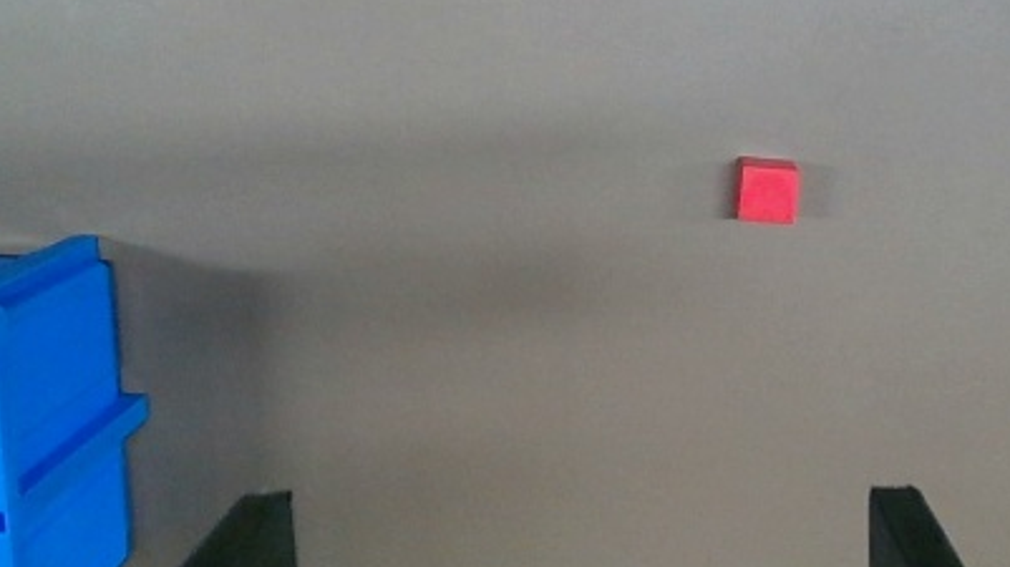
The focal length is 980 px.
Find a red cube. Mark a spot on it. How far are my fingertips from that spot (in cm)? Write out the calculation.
Where the fingertips would meet: pixel (584, 505), depth ~ 16.4 cm
Red cube: pixel (769, 182), depth ~ 61.6 cm
Forward = object depth - fingertip depth = 61.6 - 16.4 = 45.2 cm
Right of the fingertips ~ 8.7 cm
Down from the fingertips ~ -3.9 cm
Distance = sqrt(forward**2 + right**2 + down**2) = sqrt(45.2**2 + 8.7**2 + (-3.9)**2) = 46.2 cm
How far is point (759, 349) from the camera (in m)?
0.668
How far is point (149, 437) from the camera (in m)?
0.693
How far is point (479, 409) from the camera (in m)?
0.682
